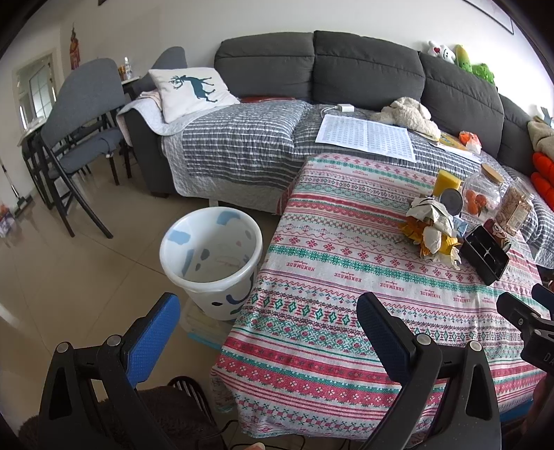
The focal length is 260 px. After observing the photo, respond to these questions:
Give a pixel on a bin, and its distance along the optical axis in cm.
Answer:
[212,256], 50.8 cm

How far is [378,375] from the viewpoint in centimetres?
18.7

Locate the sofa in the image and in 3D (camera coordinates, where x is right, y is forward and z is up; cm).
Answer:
(346, 85), at (33.3, 83.3, 66.4)

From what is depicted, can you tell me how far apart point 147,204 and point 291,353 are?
107.3 cm

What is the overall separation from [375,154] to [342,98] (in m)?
0.54

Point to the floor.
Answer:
[67,277]

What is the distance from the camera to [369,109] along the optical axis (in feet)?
2.82

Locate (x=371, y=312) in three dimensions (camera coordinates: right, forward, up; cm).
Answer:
(4.1, 8.1, -3.7)

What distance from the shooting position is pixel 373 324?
7.8 centimetres

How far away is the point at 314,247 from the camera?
0.34 meters

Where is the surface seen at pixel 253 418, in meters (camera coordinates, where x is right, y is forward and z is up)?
(-0.025, 0.174, -0.222)

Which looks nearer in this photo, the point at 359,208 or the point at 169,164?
the point at 359,208

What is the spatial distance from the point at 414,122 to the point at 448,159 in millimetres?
208

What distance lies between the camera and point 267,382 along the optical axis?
0.19 m

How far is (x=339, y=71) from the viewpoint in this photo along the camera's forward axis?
31.90 inches

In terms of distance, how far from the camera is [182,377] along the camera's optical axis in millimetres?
417

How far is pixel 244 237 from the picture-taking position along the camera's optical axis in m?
0.45

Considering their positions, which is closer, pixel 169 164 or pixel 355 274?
pixel 355 274

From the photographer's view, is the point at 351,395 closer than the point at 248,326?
Yes

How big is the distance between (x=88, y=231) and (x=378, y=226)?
1.32 meters
